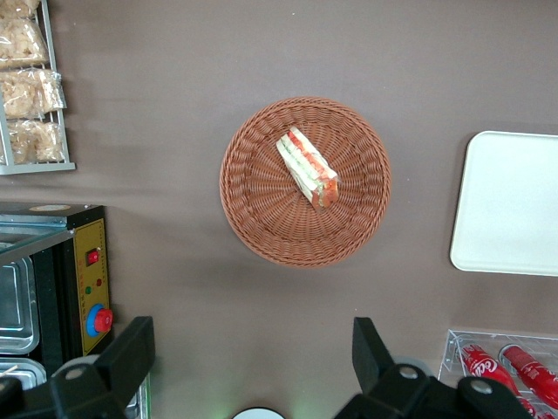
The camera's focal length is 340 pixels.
<question>Select the object that is smaller in real life: the basket at x=253, y=226 or the sandwich at x=308, y=168. Answer in JSON.</question>
<answer>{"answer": "sandwich"}</answer>
<question>i want the basket at x=253, y=226 where the sandwich at x=308, y=168 is. how far left/right, up/down and forward/back in camera terms? (Unit: inches) Use signs: + is right and down and forward. Answer in JSON.</question>
<answer>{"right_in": 3.6, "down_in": -3.6, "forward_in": -4.1}</answer>
